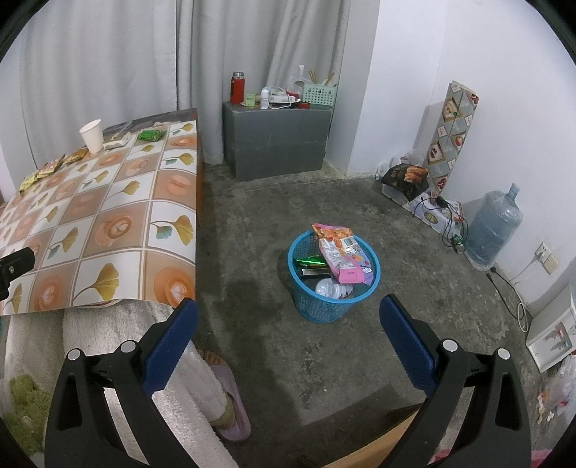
As for the surface at column 262, row 124 and the surface at column 217, row 249, the farther away is the surface at column 262, row 124.
As for the surface at column 414, row 271 and the surface at column 205, row 378, the farther away is the surface at column 414, row 271.
As for the surface at column 325, row 61 and the surface at column 226, row 239, the farther away is the surface at column 325, row 61.
The surface at column 135, row 111 lies at roughly 912mm from the camera.
